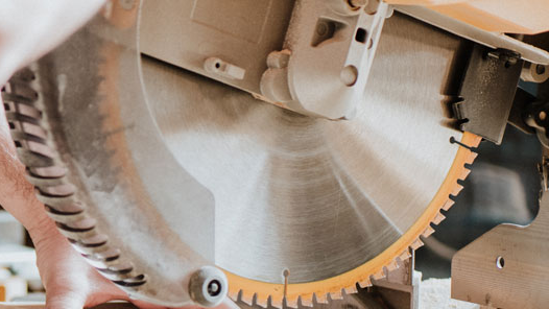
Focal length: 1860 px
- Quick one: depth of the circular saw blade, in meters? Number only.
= 1.42
